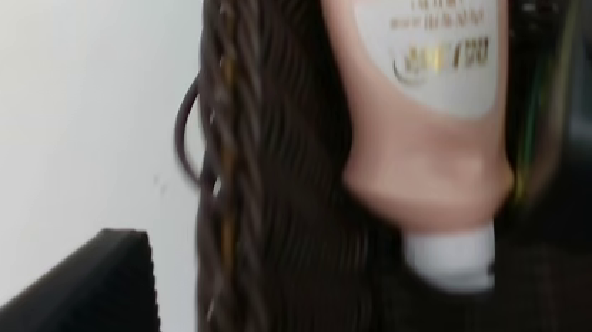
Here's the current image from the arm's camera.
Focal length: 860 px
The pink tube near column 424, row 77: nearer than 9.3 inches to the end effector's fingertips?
yes
